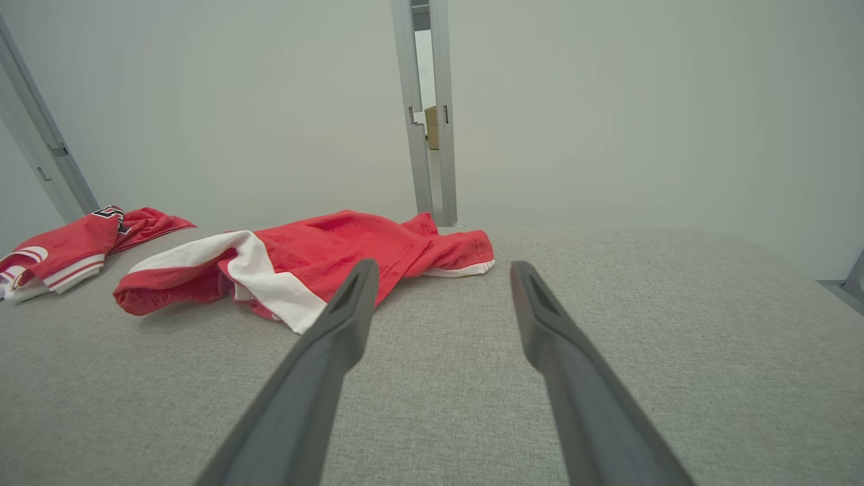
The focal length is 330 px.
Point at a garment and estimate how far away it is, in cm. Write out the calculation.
Location: (280, 267)
Opposite edges: (123, 308), (488, 241)
Apparent span = √((488 − 123)² + (308 − 241)²) = 371 px
Physical span ≈ 35.7 cm
Depth = focal length × physical span ÷ apparent span = 330 × 35.7 ÷ 371 = 31.8 cm
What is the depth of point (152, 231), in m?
0.549
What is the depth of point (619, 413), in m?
0.059
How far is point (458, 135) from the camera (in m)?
0.698
